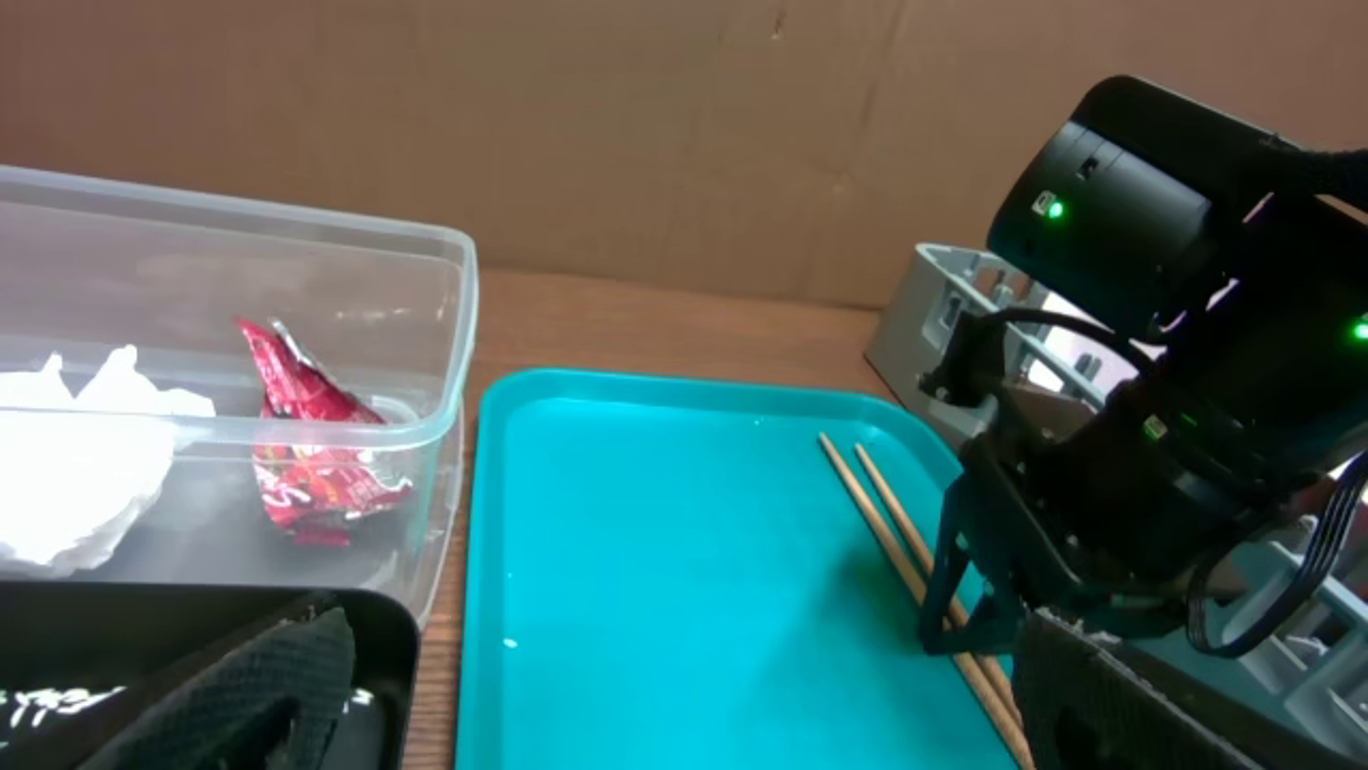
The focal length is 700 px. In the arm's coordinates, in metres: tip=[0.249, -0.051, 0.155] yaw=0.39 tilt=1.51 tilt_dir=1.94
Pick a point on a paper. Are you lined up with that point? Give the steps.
Paper: pixel (82, 460)
Spot straight below the gripper: below the picture
Offset right in the picture ≈ -0.167 m
Offset up in the picture ≈ 0.104 m
Picture right, in the arm's axes = (cos(yaw), sin(yaw)) = (cos(0.39), sin(0.39)) = (0.925, 0.380)
Picture up, in the arm's axes = (-sin(yaw), cos(yaw)) = (-0.380, 0.925)
Move = offset right × picture right + offset up × picture up = -0.167 × (0.925, 0.380) + 0.104 × (-0.380, 0.925) = (-0.194, 0.033) m
Goal = tip + move = (0.249, -0.051) + (-0.194, 0.033) = (0.055, -0.018) m
Distance to move = √((-0.194)² + 0.033²) = 0.197 m
Lined up (within 0.02 m)? 0.197 ≥ 0.02, so no
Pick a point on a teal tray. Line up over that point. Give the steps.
Teal tray: pixel (691, 610)
Spot straight below the gripper: below the picture
Offset right in the picture ≈ 0.043 m
Offset up in the picture ≈ 0.159 m
Picture right, in the arm's axes = (cos(yaw), sin(yaw)) = (cos(0.39), sin(0.39)) = (0.925, 0.380)
Picture up, in the arm's axes = (-sin(yaw), cos(yaw)) = (-0.380, 0.925)
Move = offset right × picture right + offset up × picture up = 0.043 × (0.925, 0.380) + 0.159 × (-0.380, 0.925) = (-0.021, 0.163) m
Goal = tip + move = (0.249, -0.051) + (-0.021, 0.163) = (0.228, 0.112) m
Distance to move = √((-0.021)² + 0.163²) = 0.164 m
Lined up to begin with (within 0.02 m)? 0.164 ≥ 0.02, so no
